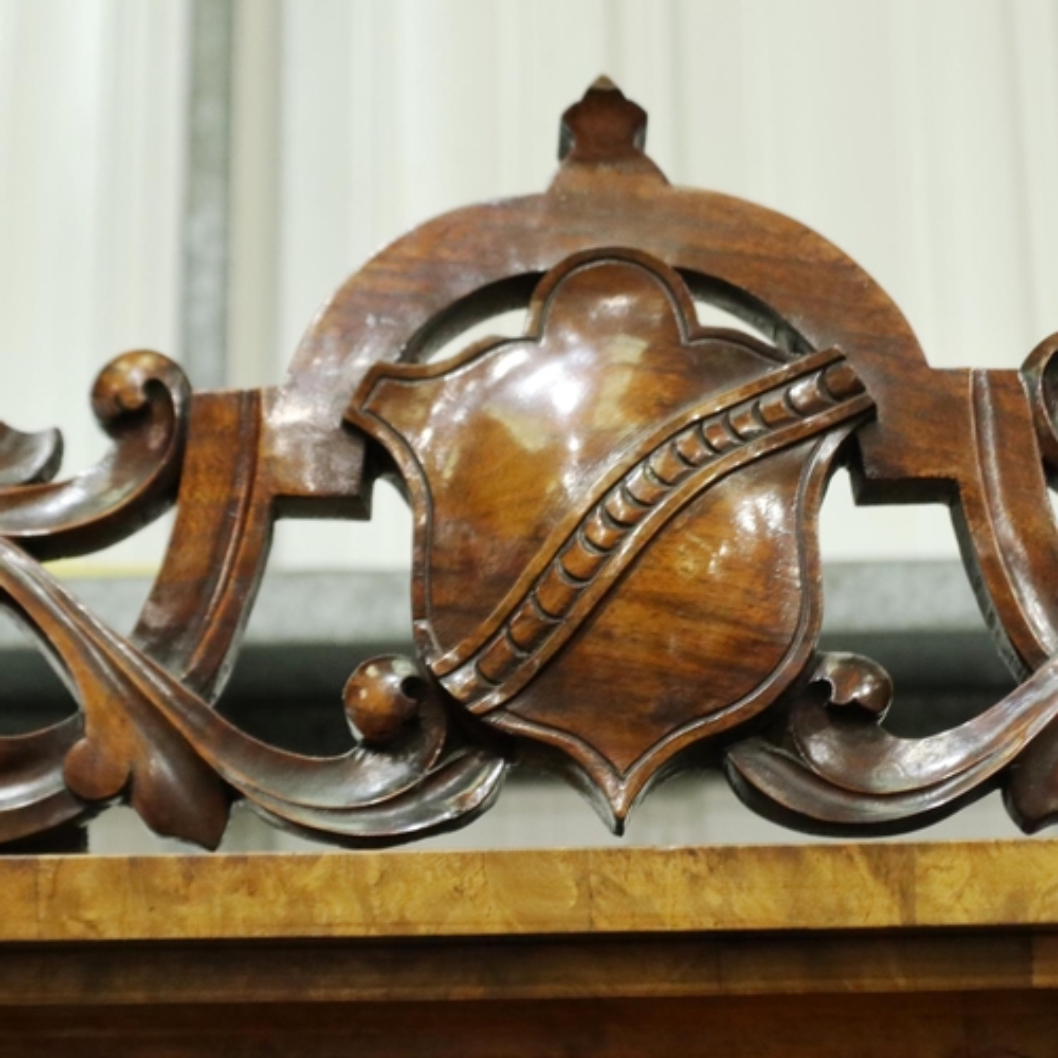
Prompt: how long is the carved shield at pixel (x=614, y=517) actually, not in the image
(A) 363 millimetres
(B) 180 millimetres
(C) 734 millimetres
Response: (B) 180 millimetres

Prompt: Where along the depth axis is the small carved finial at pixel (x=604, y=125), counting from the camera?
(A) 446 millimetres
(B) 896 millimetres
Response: (B) 896 millimetres

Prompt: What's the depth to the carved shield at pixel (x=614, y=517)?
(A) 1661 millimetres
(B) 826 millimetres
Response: (B) 826 millimetres

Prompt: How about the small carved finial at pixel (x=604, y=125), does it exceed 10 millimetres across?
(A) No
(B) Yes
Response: (B) Yes

